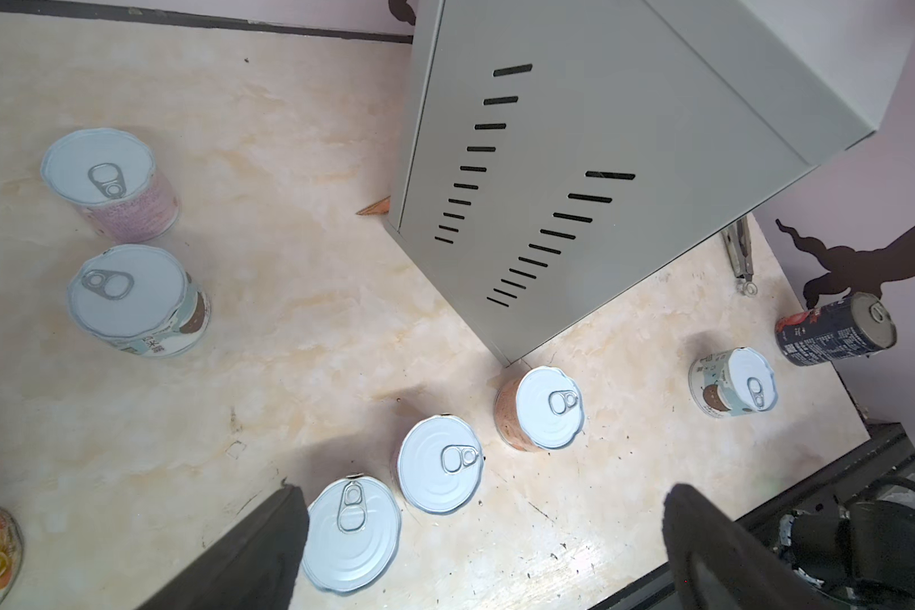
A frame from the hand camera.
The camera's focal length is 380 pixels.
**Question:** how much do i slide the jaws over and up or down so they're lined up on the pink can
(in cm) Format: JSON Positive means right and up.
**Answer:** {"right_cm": -32.0, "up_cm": 3.3}

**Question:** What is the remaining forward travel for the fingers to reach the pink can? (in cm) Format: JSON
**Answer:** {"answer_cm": 27.4}

